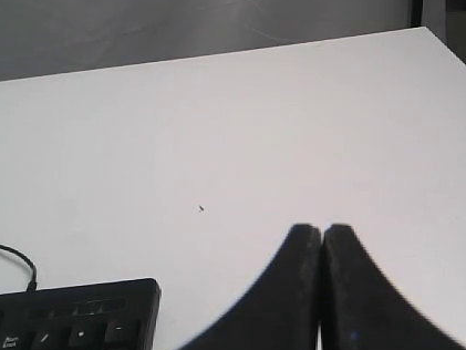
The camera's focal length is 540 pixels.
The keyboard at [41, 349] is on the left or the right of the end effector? left
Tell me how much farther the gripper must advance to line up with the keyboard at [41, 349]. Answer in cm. 13.5
